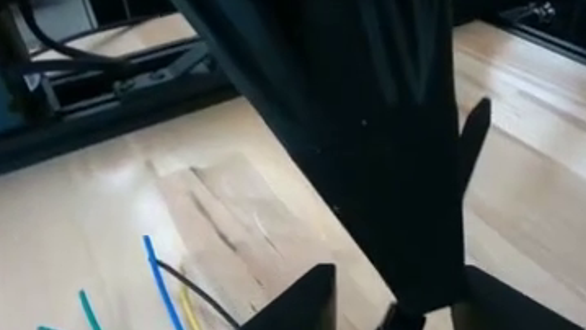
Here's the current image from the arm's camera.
What margin of depth does the surface at 90,293 have over the surface at 389,177?
Answer:
About 0.152 m.
What margin of depth does the surface at 100,74 have over the surface at 568,245?
Answer:
About 0.134 m.
What margin of depth does the surface at 500,263 have over the surface at 301,128?
Answer:
About 0.138 m.
distance from the surface at 90,293 to the surface at 301,128?
Answer:
About 0.189 m.
How much is the distance from the surface at 568,245 to the surface at 500,263?
Answer:
About 0.035 m.
